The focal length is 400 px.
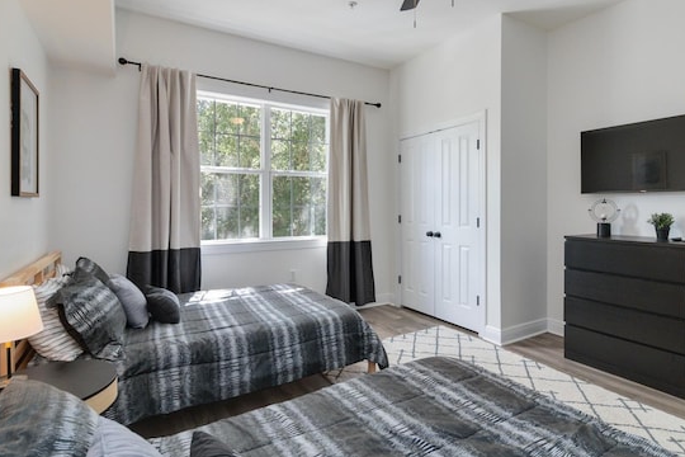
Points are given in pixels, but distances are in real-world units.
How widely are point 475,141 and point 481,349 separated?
1.93 metres

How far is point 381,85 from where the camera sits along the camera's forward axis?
4858 mm

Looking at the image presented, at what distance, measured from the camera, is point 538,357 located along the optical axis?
3259mm

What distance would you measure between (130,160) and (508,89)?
3435mm

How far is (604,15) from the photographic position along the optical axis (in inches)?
134

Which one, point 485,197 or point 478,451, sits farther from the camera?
point 485,197

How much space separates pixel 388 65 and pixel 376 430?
4.38m

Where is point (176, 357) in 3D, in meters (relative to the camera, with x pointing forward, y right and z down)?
(2.18, -0.90, 0.70)

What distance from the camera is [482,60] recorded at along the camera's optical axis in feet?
12.1

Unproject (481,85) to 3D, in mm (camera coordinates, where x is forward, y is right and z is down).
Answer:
(3704, 1318, -1349)

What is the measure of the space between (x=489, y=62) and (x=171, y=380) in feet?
11.7

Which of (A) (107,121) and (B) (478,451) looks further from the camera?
(A) (107,121)

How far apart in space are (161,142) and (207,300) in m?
1.46

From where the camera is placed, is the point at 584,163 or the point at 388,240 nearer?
the point at 584,163

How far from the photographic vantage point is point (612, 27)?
3.34 metres

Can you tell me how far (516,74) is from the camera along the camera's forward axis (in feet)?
11.8

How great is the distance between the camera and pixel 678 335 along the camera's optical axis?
2.55 m

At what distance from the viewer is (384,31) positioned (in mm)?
3841

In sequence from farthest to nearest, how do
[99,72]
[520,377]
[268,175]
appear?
[268,175] > [99,72] > [520,377]

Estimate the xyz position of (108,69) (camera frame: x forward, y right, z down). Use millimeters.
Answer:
(3299, -1916, -1307)

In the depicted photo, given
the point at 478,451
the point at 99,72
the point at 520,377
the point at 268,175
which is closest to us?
the point at 478,451

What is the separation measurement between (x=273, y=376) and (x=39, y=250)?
1.94m

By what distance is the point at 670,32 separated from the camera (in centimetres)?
298
